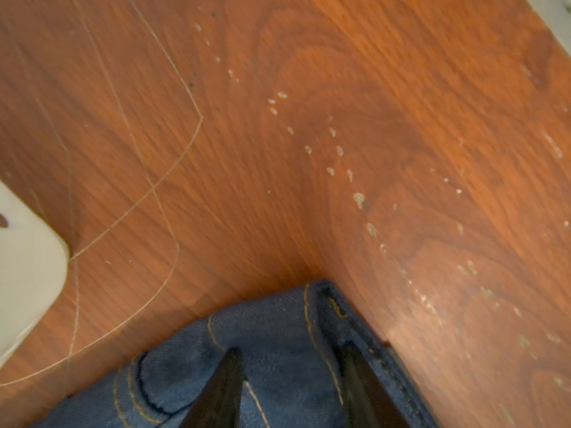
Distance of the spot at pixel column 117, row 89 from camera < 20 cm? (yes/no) Yes
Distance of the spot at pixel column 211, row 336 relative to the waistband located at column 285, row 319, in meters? Around 0.029 m
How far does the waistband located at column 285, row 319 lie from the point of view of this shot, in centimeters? Around 9.0 cm
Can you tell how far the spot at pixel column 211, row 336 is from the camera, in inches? Around 3.8 in
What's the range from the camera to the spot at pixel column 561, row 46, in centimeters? Around 7.5 cm
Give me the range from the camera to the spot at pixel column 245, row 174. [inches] Around 3.6 in
